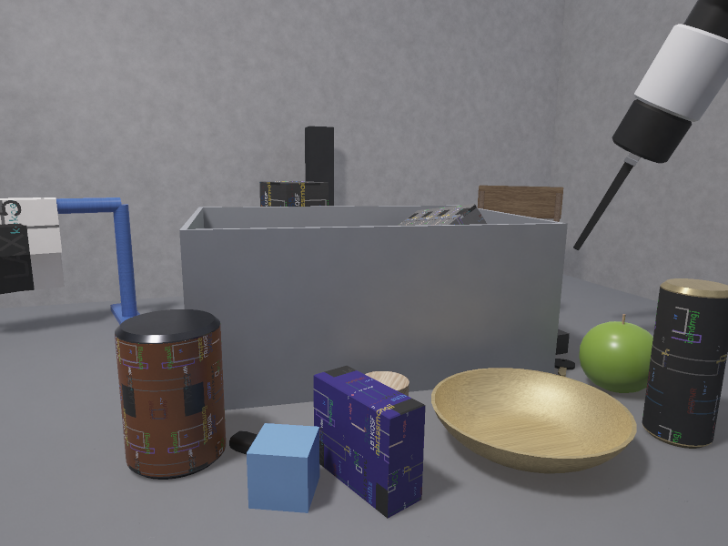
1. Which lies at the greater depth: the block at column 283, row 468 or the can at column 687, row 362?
can
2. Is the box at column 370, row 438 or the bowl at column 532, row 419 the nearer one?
box
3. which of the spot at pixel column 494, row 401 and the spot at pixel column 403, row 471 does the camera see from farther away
spot at pixel column 494, row 401
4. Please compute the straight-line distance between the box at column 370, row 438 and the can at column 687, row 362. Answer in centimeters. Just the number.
26.5
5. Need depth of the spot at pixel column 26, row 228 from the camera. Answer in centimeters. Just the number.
63.8
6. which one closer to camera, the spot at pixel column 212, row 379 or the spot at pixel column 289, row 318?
spot at pixel column 212, row 379
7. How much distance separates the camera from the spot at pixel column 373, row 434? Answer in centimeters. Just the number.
33.3
